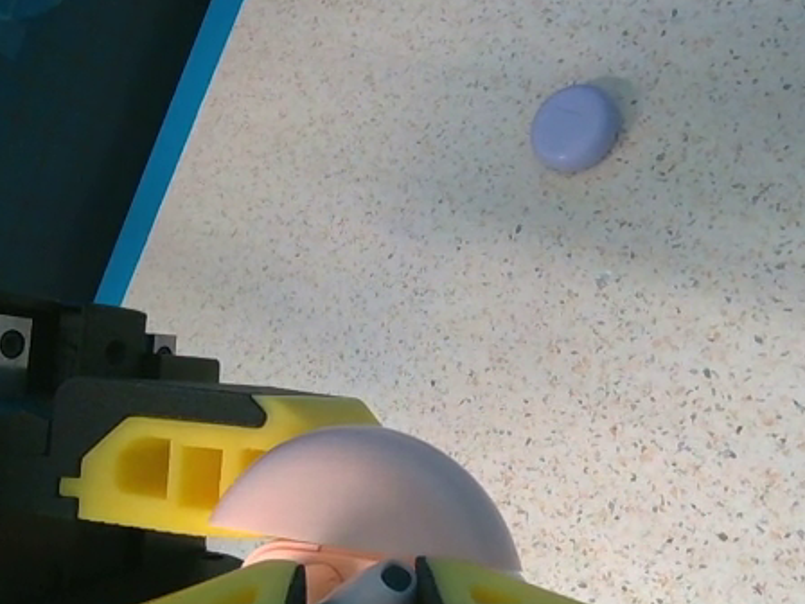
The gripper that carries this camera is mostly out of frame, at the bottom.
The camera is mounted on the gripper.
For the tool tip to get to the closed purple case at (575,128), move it five inches right, zero inches up and thirteen inches forward.
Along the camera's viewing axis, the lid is four inches out.
